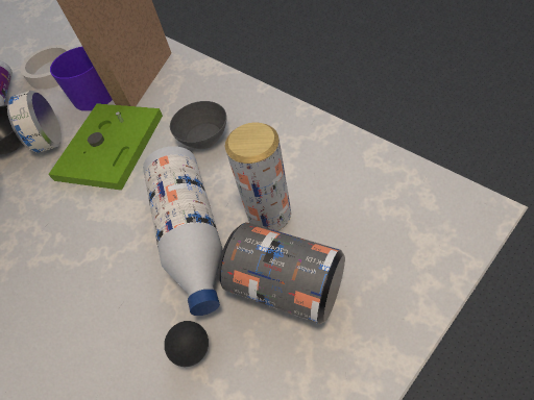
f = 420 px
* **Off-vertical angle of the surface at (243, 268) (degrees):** 53
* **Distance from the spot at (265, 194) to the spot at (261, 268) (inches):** 3.1
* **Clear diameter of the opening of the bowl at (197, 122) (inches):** 3.1
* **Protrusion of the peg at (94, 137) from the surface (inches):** 0.3
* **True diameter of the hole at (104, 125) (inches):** 0.8
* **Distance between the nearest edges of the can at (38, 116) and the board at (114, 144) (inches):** 0.7
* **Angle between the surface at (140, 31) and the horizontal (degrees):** 90
